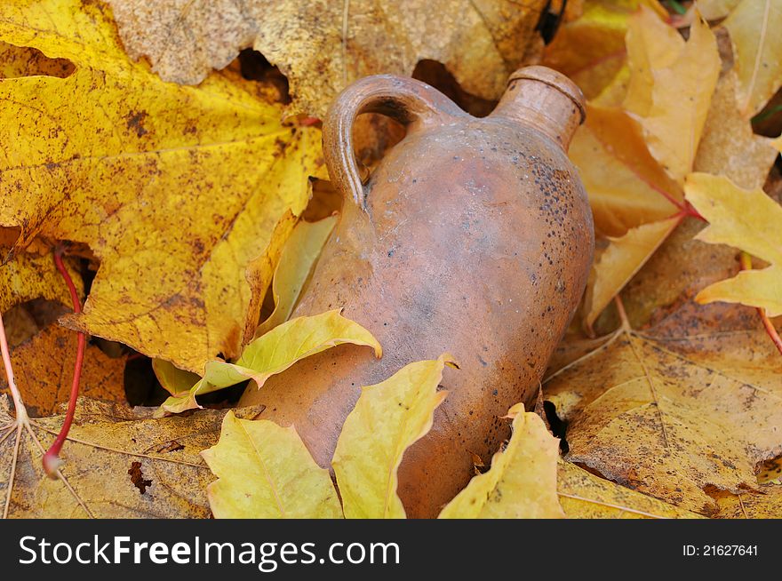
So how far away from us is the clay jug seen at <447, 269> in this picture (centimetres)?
50.5
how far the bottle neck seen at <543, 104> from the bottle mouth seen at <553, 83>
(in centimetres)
1.1
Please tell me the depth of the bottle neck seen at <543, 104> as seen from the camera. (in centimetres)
55.8
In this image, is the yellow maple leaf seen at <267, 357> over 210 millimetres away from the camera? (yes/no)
Yes
